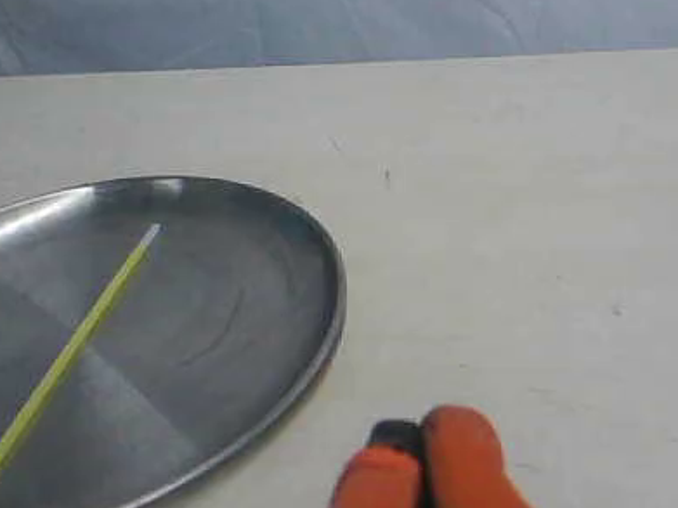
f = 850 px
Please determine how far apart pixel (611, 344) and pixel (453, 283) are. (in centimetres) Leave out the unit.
8.5
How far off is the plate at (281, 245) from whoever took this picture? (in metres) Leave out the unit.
0.456
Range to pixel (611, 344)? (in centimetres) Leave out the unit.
37.3
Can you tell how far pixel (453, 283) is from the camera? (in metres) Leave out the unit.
0.423
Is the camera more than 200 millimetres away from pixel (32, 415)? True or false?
True.
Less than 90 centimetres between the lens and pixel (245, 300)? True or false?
True.
